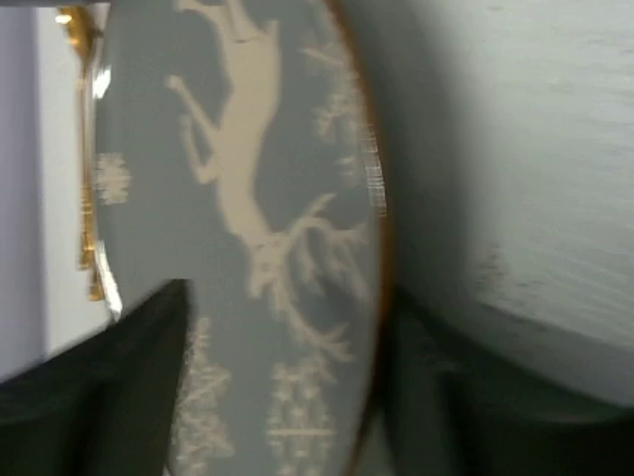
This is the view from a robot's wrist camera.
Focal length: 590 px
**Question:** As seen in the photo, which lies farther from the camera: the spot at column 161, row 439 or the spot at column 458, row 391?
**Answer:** The spot at column 161, row 439

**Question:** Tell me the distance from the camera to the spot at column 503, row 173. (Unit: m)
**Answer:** 0.11 meters

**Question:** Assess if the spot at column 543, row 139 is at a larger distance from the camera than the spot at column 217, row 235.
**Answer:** No

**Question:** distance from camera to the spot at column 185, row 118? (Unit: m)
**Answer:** 0.20 meters

